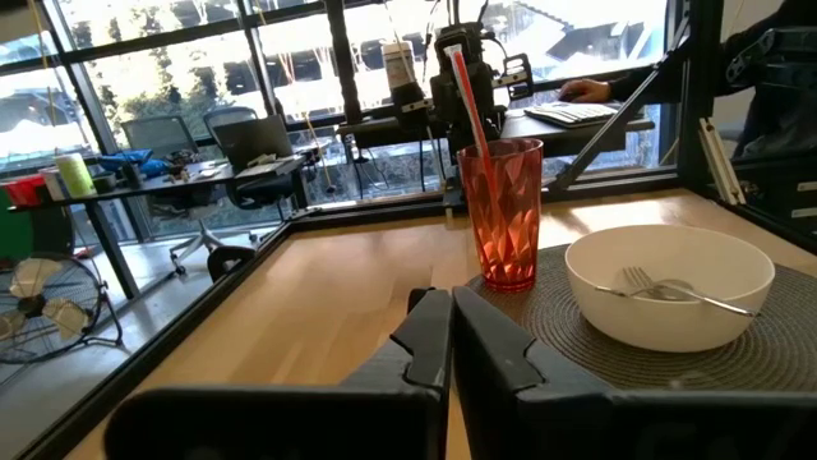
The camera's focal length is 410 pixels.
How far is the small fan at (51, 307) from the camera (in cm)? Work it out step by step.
Real size: about 57.1 cm
Edges: (51, 256), (51, 357)
Size in pixels = 357 - 256 = 101 px
Distance from the camera = focal length * real size / size in pixels = 410 * 57.1 / 101 = 231.8 cm
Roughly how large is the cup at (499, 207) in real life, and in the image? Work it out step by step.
Real size: about 17.2 cm
Edges: (499, 141), (499, 290)
Size in pixels = 290 - 141 = 149 px
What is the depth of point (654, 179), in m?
0.720
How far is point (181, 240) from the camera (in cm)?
358.9
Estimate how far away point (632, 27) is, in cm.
305.3
